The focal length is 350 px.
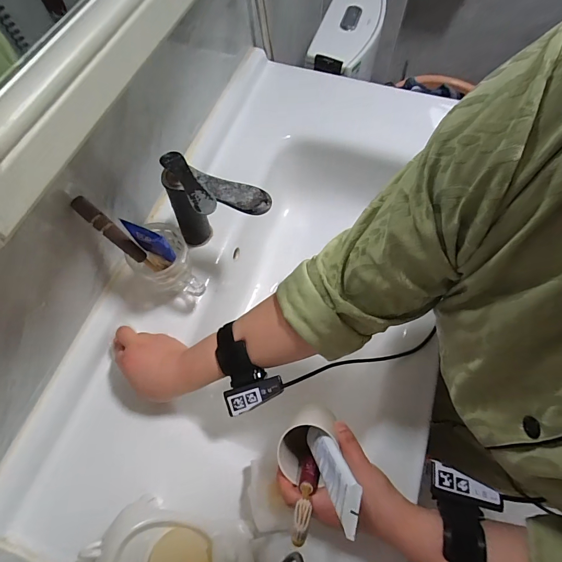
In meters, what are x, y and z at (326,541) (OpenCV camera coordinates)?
(0.052, 0.298, 0.399)

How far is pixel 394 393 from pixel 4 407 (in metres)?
0.470

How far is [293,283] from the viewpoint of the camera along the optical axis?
384mm

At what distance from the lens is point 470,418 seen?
34.0 cm

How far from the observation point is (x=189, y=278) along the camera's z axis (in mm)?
493

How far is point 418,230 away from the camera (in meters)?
0.274

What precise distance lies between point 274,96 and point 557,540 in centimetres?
77.8

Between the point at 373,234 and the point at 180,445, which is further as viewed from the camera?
the point at 180,445

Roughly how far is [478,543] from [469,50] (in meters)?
1.648

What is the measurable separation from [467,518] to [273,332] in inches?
10.32

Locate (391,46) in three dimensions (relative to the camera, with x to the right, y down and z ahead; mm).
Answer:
(405, -858, 1274)

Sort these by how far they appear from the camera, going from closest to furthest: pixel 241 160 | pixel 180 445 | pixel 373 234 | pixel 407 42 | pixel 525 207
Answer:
pixel 525 207 < pixel 373 234 < pixel 180 445 < pixel 241 160 < pixel 407 42

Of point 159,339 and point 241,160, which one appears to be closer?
point 159,339

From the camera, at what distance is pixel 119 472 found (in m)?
0.483

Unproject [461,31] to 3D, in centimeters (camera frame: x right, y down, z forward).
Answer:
(69.7, -96.5, 134.6)

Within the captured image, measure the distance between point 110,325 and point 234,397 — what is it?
0.750ft

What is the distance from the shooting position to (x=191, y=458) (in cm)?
52.6

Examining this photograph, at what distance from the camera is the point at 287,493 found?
381mm

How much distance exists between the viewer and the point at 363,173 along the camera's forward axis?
69.9 centimetres

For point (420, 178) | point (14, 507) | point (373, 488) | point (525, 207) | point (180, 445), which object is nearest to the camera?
point (525, 207)

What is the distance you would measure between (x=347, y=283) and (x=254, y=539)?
0.312m

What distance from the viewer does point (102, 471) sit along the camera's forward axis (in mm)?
475
